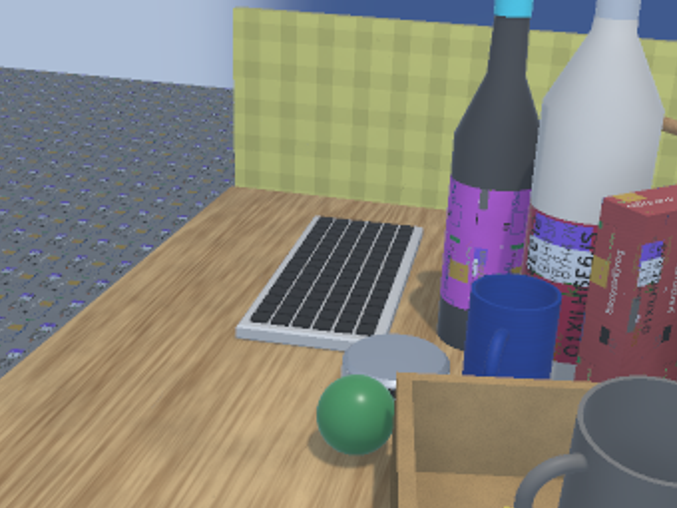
Question: Please tell me the depth of the keyboard at x=335, y=285 as seen from the camera.
Answer: 0.863 metres

Question: Who's farther from the camera here, the bottle at x=490, y=170 or point x=600, y=311?
Answer: The bottle at x=490, y=170

Question: Depth of the box at x=652, y=279 from the viewer?
Answer: 0.595 metres

Question: Seen from the camera, which is farther off, point x=365, y=76 or point x=512, y=263?
Answer: Point x=365, y=76

Question: Does point x=425, y=46 or point x=164, y=451 sit farther from the camera?
Answer: Point x=425, y=46

Question: Taking 1 metre as the threshold, is point x=216, y=305 beyond it from the camera? (yes/no)
Answer: No

Question: Need depth of point x=295, y=439 from the camera.
Answer: 0.648 metres

